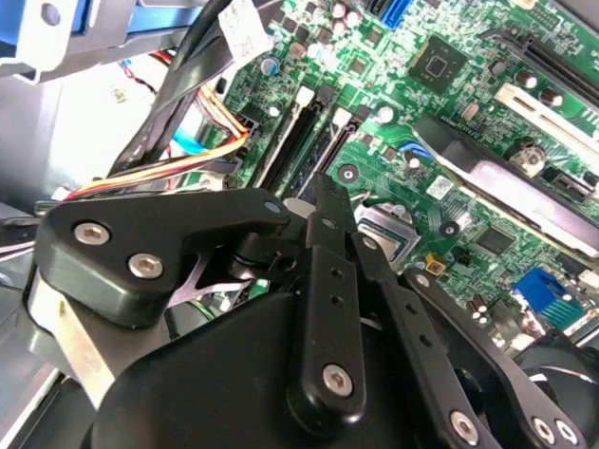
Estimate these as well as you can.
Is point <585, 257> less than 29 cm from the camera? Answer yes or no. yes
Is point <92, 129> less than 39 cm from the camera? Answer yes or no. yes
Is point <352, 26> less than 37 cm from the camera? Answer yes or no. yes
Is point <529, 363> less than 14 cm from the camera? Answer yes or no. no
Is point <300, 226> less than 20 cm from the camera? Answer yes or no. yes
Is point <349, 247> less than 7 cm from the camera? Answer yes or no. no
